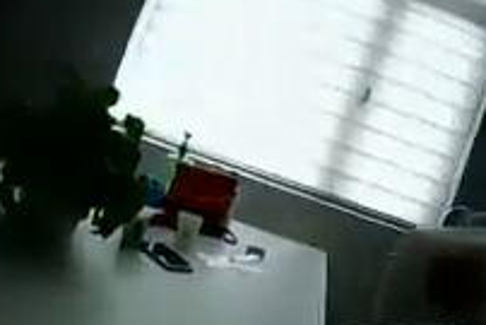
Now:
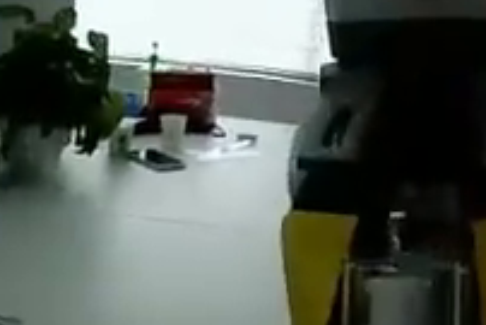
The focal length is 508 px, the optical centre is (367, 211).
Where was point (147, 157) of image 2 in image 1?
[157, 251]
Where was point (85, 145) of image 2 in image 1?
[101, 227]
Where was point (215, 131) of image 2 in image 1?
[227, 236]
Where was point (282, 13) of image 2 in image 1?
[314, 129]
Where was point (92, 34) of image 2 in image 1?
[129, 118]
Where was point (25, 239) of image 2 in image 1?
[25, 308]
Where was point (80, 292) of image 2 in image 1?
out of view
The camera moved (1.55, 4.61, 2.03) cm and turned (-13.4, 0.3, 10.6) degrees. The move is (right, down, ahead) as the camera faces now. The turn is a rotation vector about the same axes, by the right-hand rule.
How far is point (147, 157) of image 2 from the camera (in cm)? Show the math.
In image 1: (157, 251)
Lens distortion: too large to triangulate
Depth ≈ 110.6 cm
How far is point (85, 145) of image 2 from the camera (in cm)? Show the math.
In image 1: (101, 227)
Lens distortion: too large to triangulate
Depth ≈ 90.4 cm
